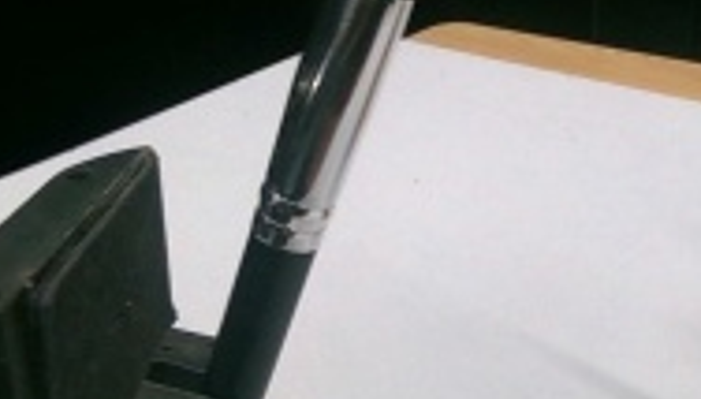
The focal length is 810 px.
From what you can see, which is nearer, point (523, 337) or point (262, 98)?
point (523, 337)

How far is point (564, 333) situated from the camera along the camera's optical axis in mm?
292

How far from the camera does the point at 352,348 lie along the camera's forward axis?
305mm

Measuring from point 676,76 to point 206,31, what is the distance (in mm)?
946

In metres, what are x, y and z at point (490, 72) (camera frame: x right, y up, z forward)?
(0.092, 0.083, 0.525)

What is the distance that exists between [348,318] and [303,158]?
7.82 inches

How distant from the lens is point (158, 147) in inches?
19.48

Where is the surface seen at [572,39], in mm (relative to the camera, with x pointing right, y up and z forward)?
(408, 294, 1459)

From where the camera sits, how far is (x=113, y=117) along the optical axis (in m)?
1.255

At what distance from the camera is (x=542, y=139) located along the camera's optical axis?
430 mm

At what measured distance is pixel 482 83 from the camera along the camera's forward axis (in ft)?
1.675

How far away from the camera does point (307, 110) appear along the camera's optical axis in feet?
0.417

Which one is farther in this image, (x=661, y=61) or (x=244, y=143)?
(x=661, y=61)

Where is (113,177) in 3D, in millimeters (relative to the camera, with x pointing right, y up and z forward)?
(-26, 3, 90)

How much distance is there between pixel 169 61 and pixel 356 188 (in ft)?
3.128

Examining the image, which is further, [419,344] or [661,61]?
[661,61]

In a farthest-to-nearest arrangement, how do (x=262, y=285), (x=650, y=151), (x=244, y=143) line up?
(x=244, y=143)
(x=650, y=151)
(x=262, y=285)

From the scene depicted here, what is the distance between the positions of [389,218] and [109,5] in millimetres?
943

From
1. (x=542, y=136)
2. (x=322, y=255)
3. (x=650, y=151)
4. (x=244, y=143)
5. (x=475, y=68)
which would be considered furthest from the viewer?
(x=475, y=68)

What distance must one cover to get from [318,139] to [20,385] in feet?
0.223

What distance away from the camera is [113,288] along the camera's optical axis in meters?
0.085

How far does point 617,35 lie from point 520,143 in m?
1.130

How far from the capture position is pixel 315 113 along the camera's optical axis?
4.99 inches
